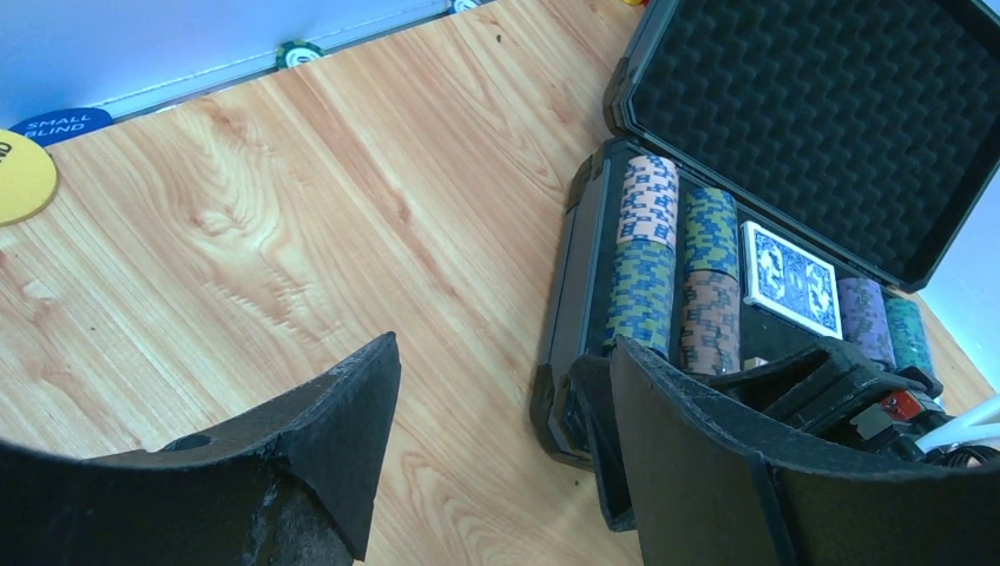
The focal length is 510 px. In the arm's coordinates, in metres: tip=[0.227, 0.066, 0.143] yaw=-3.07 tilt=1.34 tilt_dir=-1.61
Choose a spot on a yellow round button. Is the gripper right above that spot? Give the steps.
Yellow round button: pixel (26, 162)
Where the gripper would land: (390, 419)
Gap right in the picture ≈ -0.177 m
Gap up in the picture ≈ 0.098 m
Picture right, in the arm's axes = (cos(yaw), sin(yaw)) = (cos(-3.07), sin(-3.07)) = (-0.997, -0.072)
Picture up, in the arm's axes = (-sin(yaw), cos(yaw)) = (0.072, -0.997)
Move = gap right × picture right + gap up × picture up = -0.177 × (-0.997, -0.072) + 0.098 × (0.072, -0.997) = (0.184, -0.085) m
Goal = tip + move = (0.227, 0.066) + (0.184, -0.085) = (0.411, -0.019) m
Distance to move = √(0.184² + (-0.085)²) = 0.203 m
Lined up (within 0.02 m)? 0.203 ≥ 0.02, so no
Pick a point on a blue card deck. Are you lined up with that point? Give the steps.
Blue card deck: pixel (789, 277)
Where the gripper would land: (390, 419)
Gap right in the picture ≈ 0.259 m
Gap up in the picture ≈ 0.112 m
Picture right, in the arm's axes = (cos(yaw), sin(yaw)) = (cos(-3.07), sin(-3.07)) = (-0.997, -0.072)
Picture up, in the arm's axes = (-sin(yaw), cos(yaw)) = (0.072, -0.997)
Move = gap right × picture right + gap up × picture up = 0.259 × (-0.997, -0.072) + 0.112 × (0.072, -0.997) = (-0.250, -0.130) m
Goal = tip + move = (0.227, 0.066) + (-0.250, -0.130) = (-0.023, -0.064) m
Distance to move = √((-0.250)² + (-0.130)²) = 0.282 m
Lined up (within 0.02 m)? 0.282 ≥ 0.02, so no
